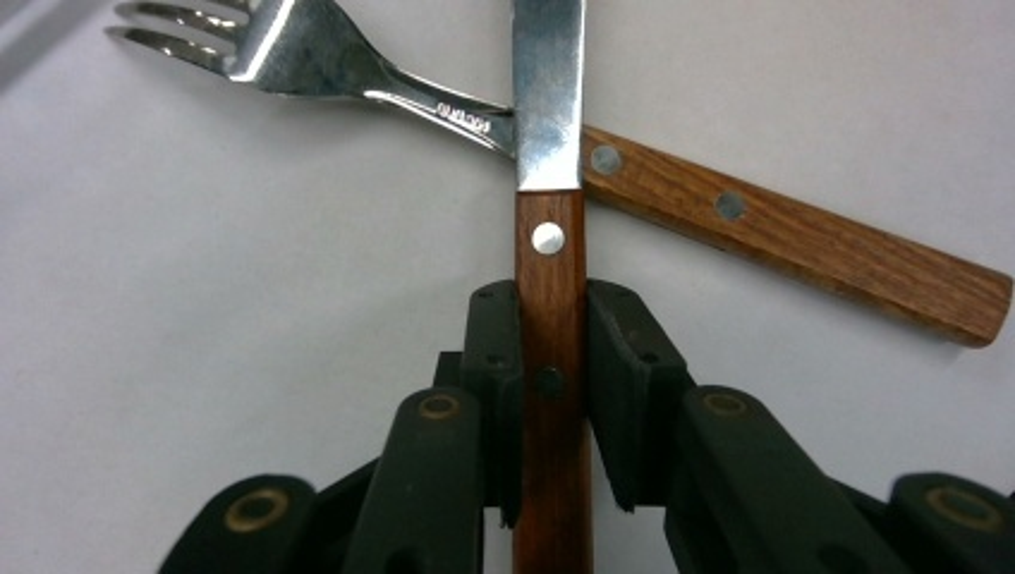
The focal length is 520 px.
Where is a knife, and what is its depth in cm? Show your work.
Location: (551, 233)
Edge pixels: (518, 287), (585, 287)
Apparent size = 585 - 518 = 67 px
True size ~ 1.2 cm
Depth = focal length * true size / apparent size = 520 * 1.2 / 67 = 9.3 cm
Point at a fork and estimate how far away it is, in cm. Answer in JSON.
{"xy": [286, 46], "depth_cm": 10.4}
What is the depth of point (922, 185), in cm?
11.8
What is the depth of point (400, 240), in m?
0.117
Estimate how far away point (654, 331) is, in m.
0.079
